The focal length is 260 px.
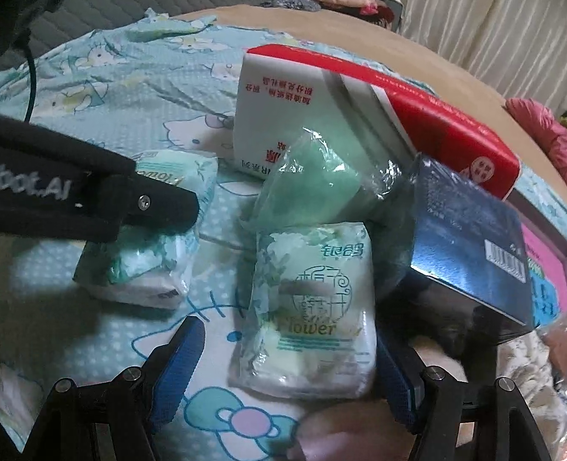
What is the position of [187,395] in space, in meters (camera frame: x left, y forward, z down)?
(0.041, 0.090, 0.069)

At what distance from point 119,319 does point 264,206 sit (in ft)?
0.30

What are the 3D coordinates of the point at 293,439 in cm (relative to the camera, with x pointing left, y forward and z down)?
(-0.4, 8.6, 8.8)

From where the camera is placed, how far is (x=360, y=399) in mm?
88

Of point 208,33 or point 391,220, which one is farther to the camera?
point 208,33

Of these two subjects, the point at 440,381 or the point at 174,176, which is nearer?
the point at 440,381

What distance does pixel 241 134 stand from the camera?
0.16 meters

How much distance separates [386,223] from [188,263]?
0.09 m

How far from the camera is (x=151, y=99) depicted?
0.22 meters

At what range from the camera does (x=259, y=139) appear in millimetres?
154

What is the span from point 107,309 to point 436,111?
0.644ft

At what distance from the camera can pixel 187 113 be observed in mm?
213

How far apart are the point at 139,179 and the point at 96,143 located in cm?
14.2

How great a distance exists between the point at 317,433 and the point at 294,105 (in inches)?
6.03

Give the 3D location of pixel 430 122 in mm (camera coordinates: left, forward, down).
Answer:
(-76, 115, -58)

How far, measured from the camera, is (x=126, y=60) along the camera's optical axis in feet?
0.94

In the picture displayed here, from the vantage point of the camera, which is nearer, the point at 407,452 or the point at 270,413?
the point at 407,452

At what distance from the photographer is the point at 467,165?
0.12m

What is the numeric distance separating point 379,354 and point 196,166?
11.1 centimetres

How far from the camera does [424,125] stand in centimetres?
11.6

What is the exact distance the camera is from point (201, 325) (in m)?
0.10

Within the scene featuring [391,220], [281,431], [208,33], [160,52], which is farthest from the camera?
[208,33]

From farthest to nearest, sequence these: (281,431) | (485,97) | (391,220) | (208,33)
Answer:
1. (485,97)
2. (208,33)
3. (391,220)
4. (281,431)
